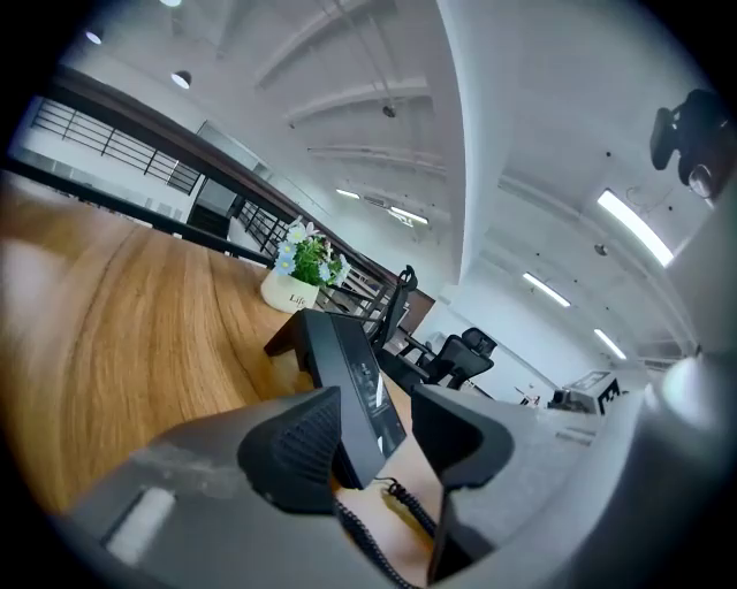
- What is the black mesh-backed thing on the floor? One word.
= Chair
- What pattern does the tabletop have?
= Wood grain
- Do you think the spot at column 358, row 381 or the spot at pixel column 531, row 303 is closer to the camera?
= spot at column 358, row 381
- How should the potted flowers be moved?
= Hold the pot, keep it upright
- Would you say the spot at pixel column 235, row 316 lies more than 0.5 feet from where the camera is?
= Yes
